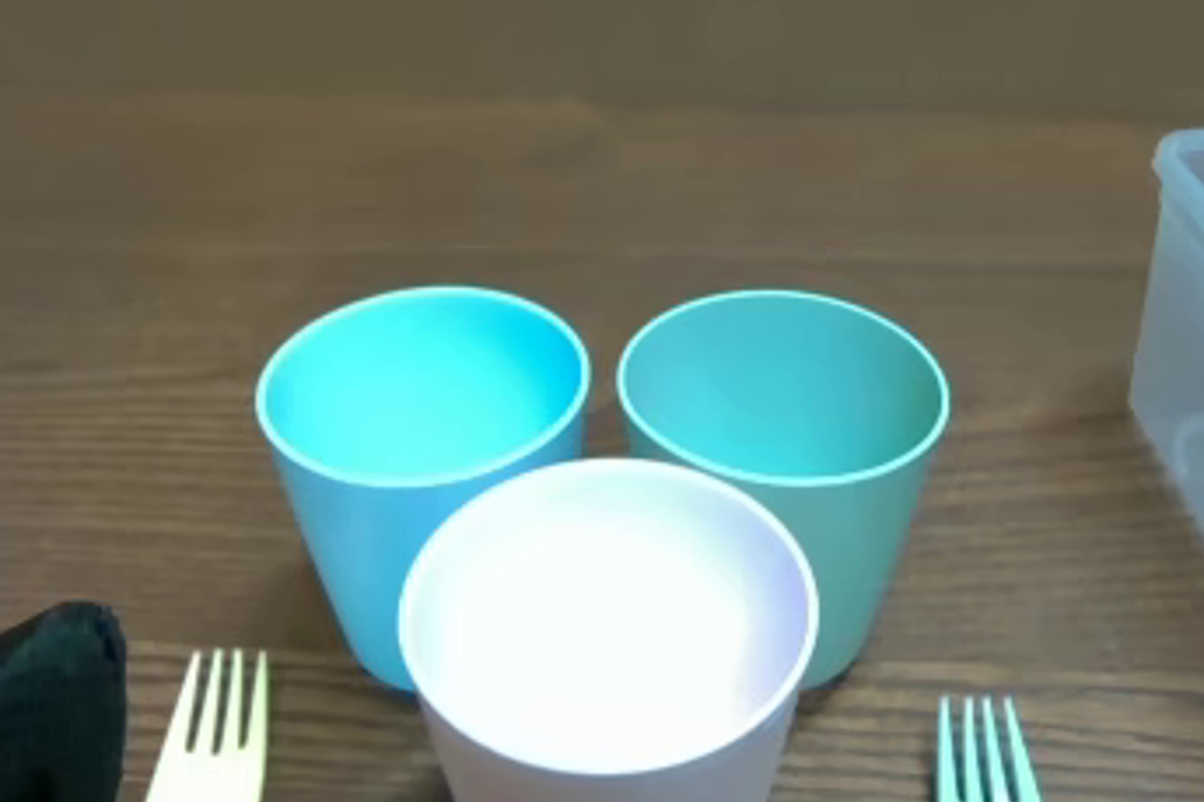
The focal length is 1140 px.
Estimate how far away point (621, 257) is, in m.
0.48
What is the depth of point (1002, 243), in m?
0.50
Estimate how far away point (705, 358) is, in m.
0.30
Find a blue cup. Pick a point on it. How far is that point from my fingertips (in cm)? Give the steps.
Where the fingertips would meet: pixel (679, 661), depth ≈ 9.5 cm
Blue cup: pixel (425, 390), depth ≈ 30.2 cm
Forward = object depth - fingertip depth = 30.2 - 9.5 = 20.7 cm
Right of the fingertips ≈ -6.9 cm
Down from the fingertips ≈ 0.1 cm
Total distance = √(forward² + right² + down²) = √(20.7² + (-6.9)² + 0.1²) = 21.8 cm
